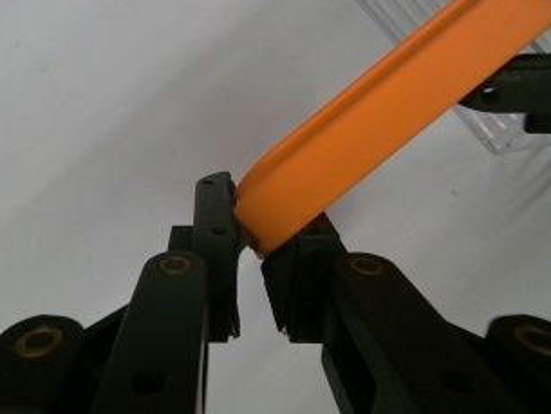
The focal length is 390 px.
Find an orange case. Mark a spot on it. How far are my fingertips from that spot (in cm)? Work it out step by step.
Where the fingertips would meet: pixel (257, 215), depth ≈ 11.2 cm
Orange case: pixel (488, 22), depth ≈ 7.6 cm
Forward = object depth - fingertip depth = 7.6 - 11.2 = -3.6 cm
Right of the fingertips ≈ 4.2 cm
Down from the fingertips ≈ -3.8 cm
Distance = sqrt(forward^2 + right^2 + down^2) = sqrt((-3.6)^2 + 4.2^2 + (-3.8)^2) = 6.7 cm
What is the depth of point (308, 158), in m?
0.087
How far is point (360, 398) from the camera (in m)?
0.067
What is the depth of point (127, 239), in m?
0.244
